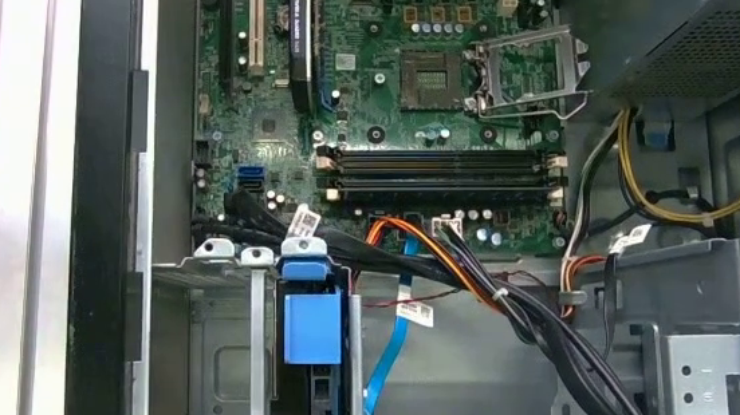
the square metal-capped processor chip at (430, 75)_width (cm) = 4.1
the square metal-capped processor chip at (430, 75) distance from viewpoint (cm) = 36.3
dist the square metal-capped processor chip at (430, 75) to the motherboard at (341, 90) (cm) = 6.2
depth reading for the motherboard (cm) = 36.3
